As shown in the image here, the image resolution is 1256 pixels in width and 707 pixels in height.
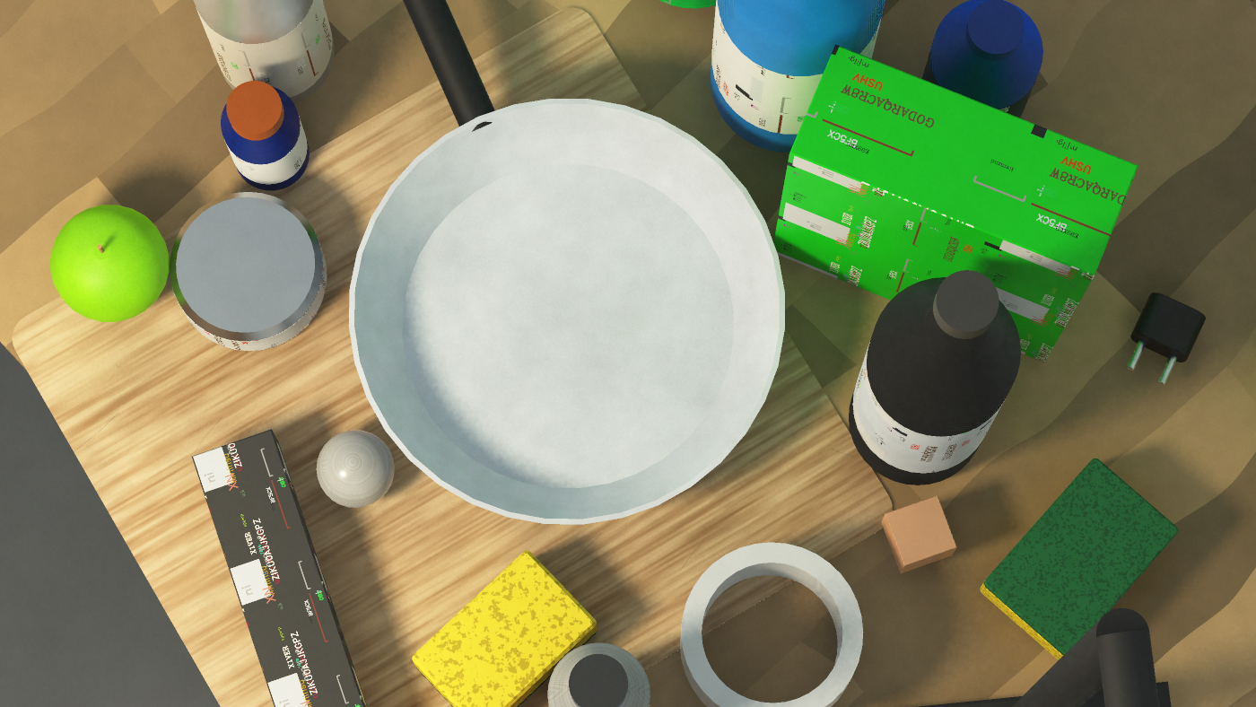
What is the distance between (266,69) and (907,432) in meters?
0.410

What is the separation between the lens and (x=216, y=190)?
201.3 centimetres

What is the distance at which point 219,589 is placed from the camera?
1.965m

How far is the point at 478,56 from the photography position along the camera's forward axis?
202.8cm

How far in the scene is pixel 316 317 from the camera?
6.551ft

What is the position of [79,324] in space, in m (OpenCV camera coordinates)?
(-0.308, -0.016, 1.996)

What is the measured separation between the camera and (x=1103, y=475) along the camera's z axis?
1.950m

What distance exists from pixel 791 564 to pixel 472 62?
33.3cm

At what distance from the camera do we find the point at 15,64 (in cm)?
202.8

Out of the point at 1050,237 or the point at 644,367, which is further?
the point at 644,367

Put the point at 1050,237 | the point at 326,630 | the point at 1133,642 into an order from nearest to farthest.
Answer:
the point at 1133,642, the point at 1050,237, the point at 326,630

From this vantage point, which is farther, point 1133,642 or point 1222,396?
point 1222,396

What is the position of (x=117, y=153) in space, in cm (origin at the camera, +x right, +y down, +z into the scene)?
(-28.9, -11.3, 201.7)

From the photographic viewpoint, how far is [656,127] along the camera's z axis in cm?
197.6

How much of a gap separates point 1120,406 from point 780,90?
0.274m

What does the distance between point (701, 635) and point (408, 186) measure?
29.9 centimetres

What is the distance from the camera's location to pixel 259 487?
1935 millimetres
